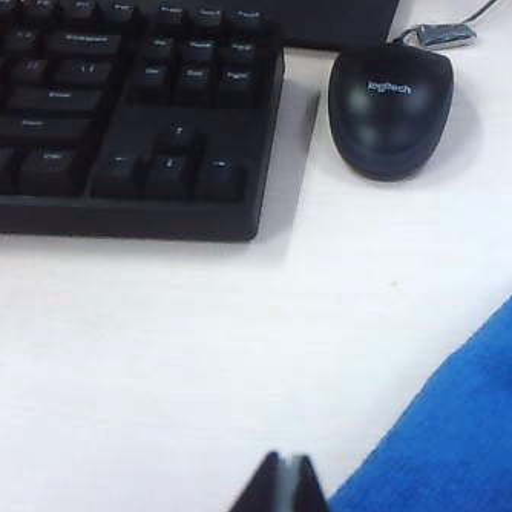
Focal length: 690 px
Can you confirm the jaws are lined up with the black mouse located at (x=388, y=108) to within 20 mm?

No.

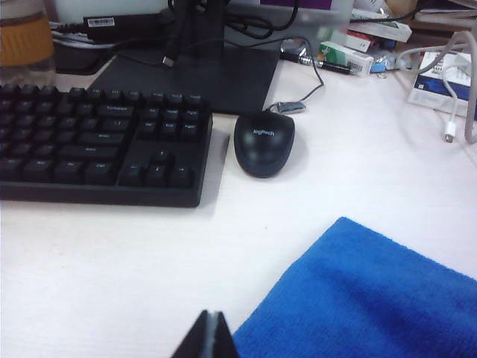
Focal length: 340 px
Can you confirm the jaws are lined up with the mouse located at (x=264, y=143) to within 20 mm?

No.

